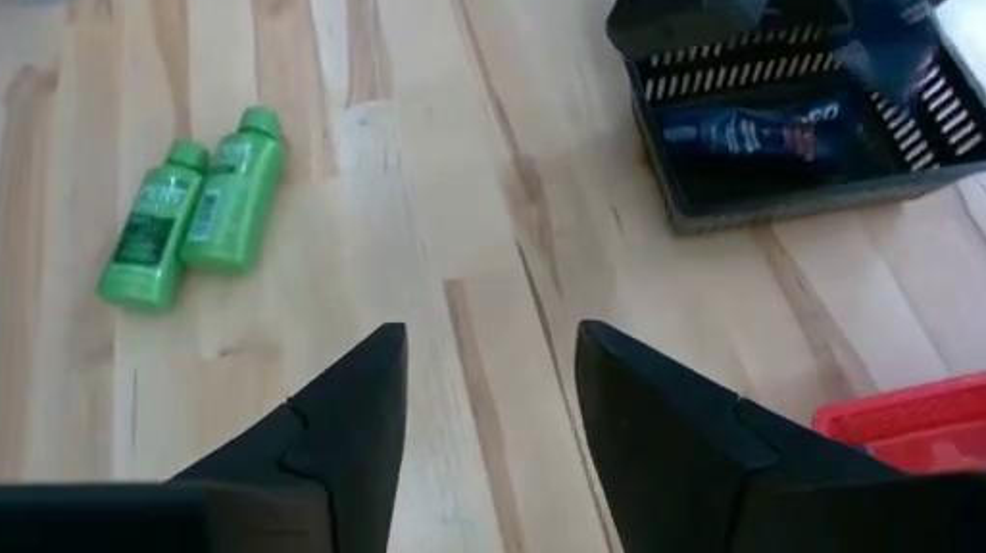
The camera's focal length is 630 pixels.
If the green tube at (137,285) gets towed away from the middle of the image, which side goes last, right or left? Answer in JSON.
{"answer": "right"}
Shifting the gripper to the camera's right: is that moving closer to the green tube? Answer in JSON.
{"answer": "no"}
Does moving the red basket at (958,425) to the image centre require increasing its x-coordinate? Answer in JSON.
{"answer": "no"}
